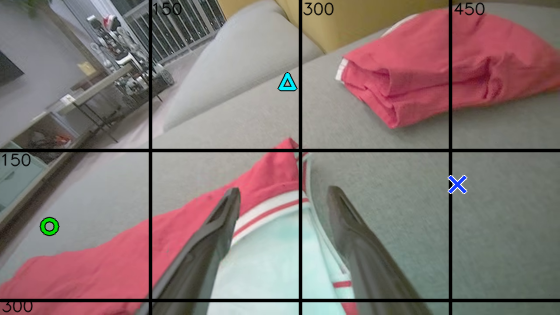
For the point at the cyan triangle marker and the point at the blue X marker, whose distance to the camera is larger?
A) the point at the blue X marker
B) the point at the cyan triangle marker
B
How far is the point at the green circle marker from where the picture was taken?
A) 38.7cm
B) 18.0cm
A
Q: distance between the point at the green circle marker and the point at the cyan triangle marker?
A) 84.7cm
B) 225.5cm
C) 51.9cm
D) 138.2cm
C
